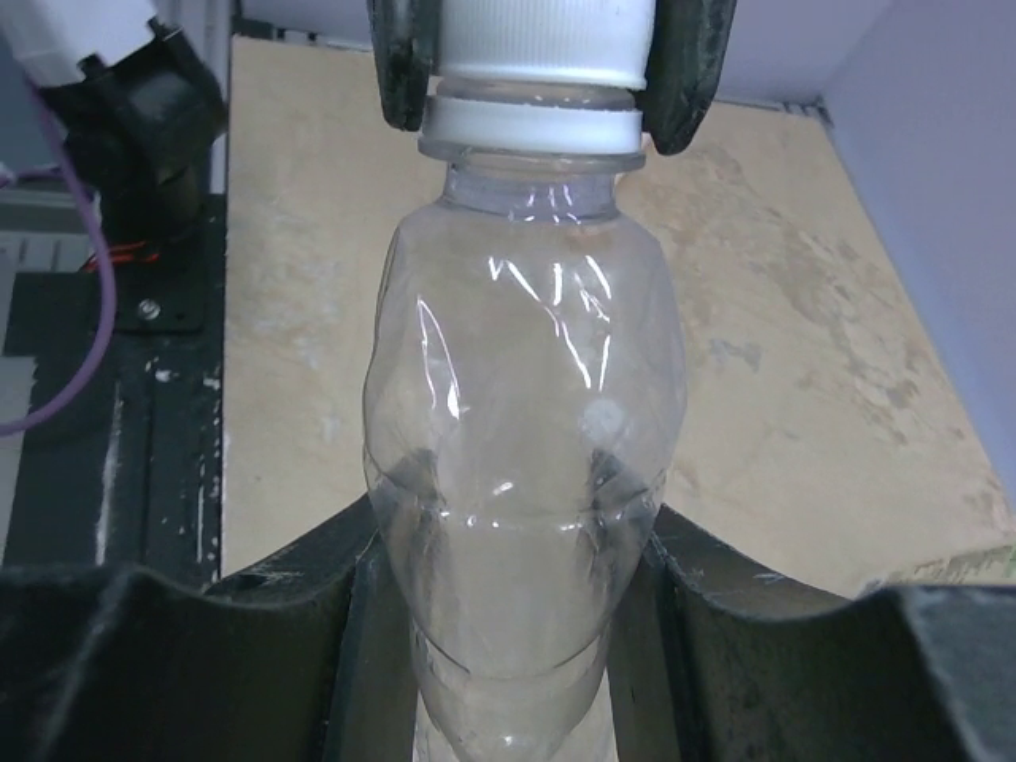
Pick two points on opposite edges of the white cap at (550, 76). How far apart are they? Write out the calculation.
Actual size ≈ 2.5 cm
Edge pixels: (445, 76), (643, 76)
Size in pixels = 643 - 445 = 198 px
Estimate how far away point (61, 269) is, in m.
0.430
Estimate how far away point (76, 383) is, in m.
0.366
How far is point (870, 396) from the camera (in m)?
0.613
